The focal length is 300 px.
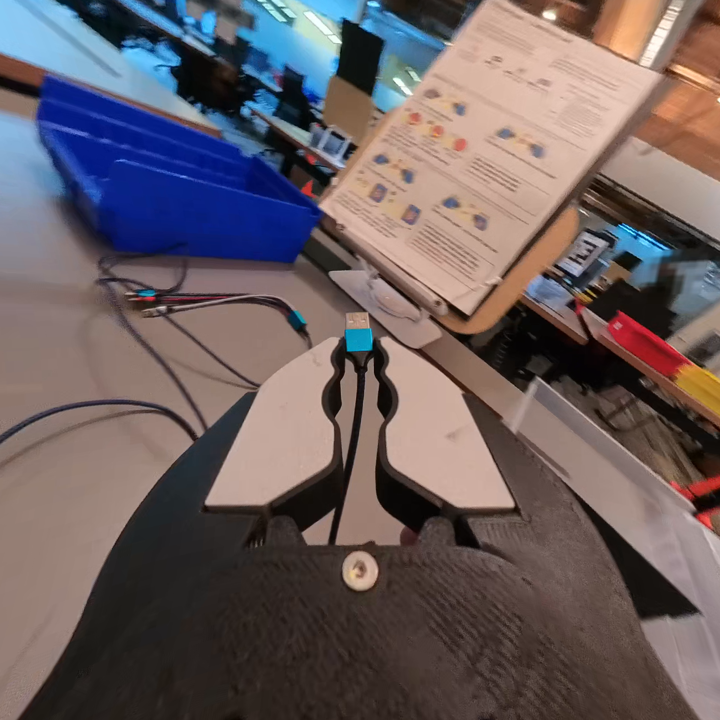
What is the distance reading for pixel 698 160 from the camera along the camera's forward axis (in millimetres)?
4757

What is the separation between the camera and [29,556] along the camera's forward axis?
0.495 ft

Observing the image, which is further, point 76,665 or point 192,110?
point 192,110

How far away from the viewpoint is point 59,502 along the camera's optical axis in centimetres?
17.1

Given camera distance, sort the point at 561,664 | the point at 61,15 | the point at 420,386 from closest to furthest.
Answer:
the point at 561,664
the point at 420,386
the point at 61,15

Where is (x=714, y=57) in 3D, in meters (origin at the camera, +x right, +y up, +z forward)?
(3.840, 3.275, 3.275)

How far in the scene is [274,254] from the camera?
49.6 cm

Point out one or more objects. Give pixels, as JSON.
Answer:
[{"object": "braided cable", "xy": [355, 428]}]

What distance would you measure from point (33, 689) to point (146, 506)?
154 mm

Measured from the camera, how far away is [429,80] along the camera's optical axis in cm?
47.1

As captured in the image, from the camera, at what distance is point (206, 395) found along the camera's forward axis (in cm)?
26.5

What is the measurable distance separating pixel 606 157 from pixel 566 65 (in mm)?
162

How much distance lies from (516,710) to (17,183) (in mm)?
566

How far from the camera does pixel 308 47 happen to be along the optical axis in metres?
4.93

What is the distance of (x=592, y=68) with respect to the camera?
440mm

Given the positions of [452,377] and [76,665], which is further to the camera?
[452,377]

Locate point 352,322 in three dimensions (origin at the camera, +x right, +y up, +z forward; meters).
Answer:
(-0.004, 0.019, 0.148)

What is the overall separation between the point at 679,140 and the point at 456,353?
23.601ft
